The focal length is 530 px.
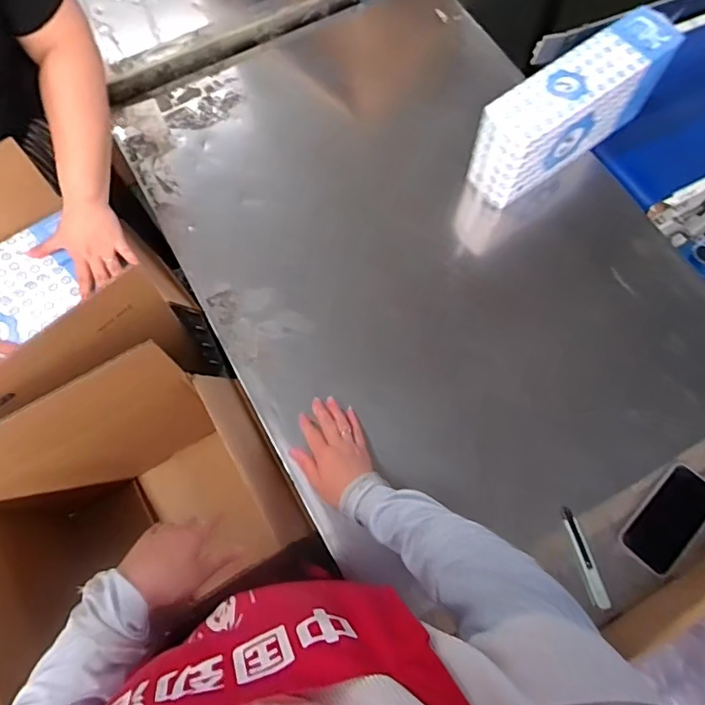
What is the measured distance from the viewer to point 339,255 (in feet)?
2.741

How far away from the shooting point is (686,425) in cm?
78.9

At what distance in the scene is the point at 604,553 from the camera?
75.4 centimetres

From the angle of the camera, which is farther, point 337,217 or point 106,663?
point 337,217

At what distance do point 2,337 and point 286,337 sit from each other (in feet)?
1.331

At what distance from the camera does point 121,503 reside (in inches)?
41.56

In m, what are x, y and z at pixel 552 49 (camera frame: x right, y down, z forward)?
(0.324, -0.490, 0.856)

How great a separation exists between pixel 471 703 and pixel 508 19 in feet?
5.089

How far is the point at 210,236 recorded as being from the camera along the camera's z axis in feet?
2.879

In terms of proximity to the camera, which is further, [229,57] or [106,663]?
[229,57]

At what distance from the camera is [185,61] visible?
0.989 meters

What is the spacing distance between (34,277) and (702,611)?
42.80 inches

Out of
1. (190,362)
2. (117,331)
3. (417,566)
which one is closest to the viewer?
(417,566)

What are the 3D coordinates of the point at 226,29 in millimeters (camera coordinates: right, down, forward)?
(-233, -597, 980)

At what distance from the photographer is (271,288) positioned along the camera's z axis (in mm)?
841

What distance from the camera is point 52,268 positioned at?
80.1 cm

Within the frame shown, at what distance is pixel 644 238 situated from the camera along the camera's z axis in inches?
34.28

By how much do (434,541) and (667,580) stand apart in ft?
1.399

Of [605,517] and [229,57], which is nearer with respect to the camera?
[605,517]

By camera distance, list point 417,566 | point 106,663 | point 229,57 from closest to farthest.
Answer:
point 106,663, point 417,566, point 229,57

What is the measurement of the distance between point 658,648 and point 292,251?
74.6cm

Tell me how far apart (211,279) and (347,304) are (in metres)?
0.225

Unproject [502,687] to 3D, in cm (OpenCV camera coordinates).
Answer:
(7.6, 17.0, 26.9)
